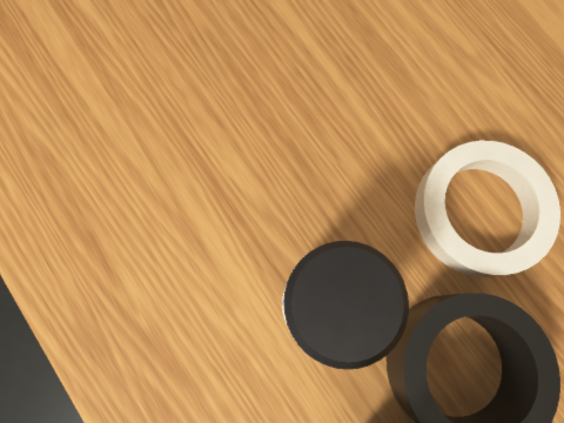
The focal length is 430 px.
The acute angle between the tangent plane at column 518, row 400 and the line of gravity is 0 deg.
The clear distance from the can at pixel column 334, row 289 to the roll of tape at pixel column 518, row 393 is 0.025 m.
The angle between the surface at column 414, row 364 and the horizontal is 0 deg.
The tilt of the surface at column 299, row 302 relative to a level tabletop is 0 deg.
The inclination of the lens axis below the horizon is 77 deg.
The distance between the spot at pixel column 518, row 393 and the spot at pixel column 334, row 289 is 0.184 m.
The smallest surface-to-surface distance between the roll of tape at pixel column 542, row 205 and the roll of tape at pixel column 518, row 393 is 0.018 m.
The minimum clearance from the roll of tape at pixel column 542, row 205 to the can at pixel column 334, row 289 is 0.065 m.
